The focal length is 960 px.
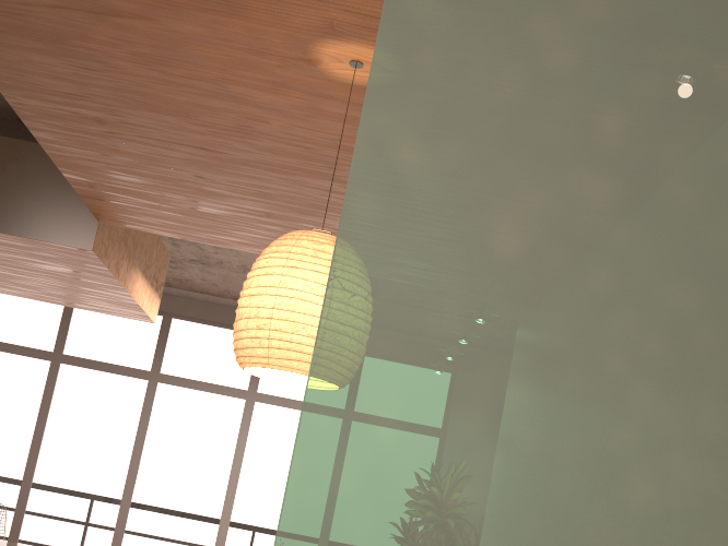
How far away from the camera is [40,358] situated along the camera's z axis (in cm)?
986

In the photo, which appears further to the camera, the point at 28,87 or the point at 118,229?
the point at 118,229

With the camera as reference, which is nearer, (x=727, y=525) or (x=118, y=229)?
(x=727, y=525)

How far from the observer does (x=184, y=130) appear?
13.1 ft

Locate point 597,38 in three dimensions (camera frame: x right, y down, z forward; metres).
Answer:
(0.05, -0.05, 0.21)

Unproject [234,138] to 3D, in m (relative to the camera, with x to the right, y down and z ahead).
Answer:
(-0.52, -0.54, 3.98)

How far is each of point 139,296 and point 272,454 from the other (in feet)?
10.7

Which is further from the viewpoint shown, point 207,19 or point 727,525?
point 207,19

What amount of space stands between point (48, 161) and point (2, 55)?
86.7 inches

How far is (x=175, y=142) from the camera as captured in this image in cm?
416

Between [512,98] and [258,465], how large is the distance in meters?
9.76

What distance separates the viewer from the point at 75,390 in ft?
32.1

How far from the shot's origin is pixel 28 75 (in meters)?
3.77

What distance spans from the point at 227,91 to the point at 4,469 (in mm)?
7274

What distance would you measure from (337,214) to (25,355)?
6266 millimetres

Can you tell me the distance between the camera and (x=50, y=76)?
12.3 ft

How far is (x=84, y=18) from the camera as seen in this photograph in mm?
3222

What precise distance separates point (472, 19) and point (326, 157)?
3.81 meters

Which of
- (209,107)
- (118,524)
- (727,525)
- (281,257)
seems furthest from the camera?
(118,524)

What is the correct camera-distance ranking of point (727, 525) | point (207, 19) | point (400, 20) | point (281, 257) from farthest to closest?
point (207, 19), point (281, 257), point (400, 20), point (727, 525)

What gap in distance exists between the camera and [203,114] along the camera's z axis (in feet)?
12.5

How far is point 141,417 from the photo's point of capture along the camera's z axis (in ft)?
32.0

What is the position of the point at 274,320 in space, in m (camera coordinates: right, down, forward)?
(-0.25, 0.14, 2.74)
